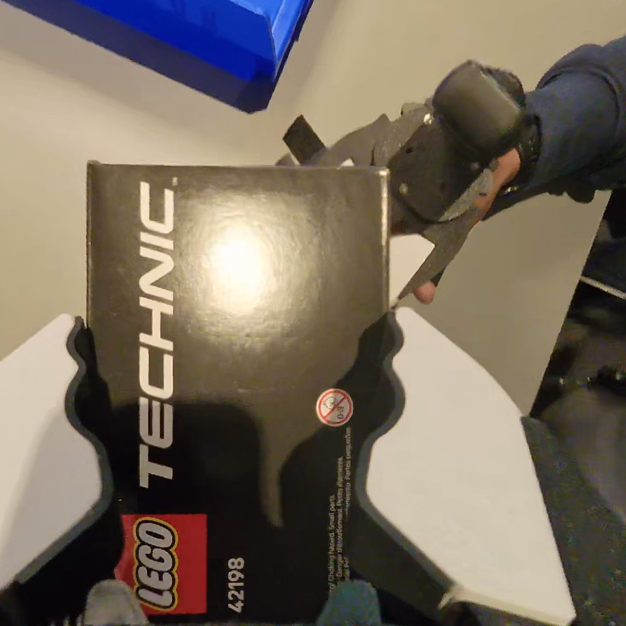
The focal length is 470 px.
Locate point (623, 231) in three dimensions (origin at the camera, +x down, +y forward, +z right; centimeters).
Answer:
(-8.5, 59.2, 33.4)

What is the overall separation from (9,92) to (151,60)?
0.392 feet

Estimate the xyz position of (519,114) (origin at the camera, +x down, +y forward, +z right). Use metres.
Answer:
(-0.085, 0.230, 0.087)

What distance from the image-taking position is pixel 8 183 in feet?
1.17

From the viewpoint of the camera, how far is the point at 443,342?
0.377ft

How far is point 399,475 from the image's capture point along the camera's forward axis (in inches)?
3.05

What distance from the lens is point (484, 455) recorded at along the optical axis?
0.275 feet

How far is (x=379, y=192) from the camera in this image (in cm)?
13.9

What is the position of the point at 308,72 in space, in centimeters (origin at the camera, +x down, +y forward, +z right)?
(-20.5, 42.5, -0.9)

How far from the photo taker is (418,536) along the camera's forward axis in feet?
0.22

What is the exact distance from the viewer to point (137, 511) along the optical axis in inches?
4.86

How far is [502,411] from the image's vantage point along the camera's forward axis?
0.311ft

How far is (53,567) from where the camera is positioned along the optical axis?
0.188 ft
